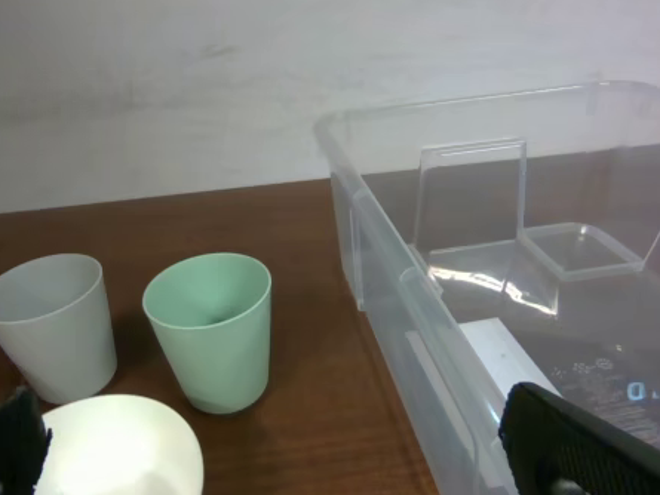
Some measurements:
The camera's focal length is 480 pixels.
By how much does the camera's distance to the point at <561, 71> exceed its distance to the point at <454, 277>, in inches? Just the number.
7
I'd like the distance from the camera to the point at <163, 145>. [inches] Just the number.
23
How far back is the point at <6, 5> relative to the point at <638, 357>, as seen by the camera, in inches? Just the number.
5
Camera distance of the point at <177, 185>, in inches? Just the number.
24
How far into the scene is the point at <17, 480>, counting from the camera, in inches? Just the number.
3
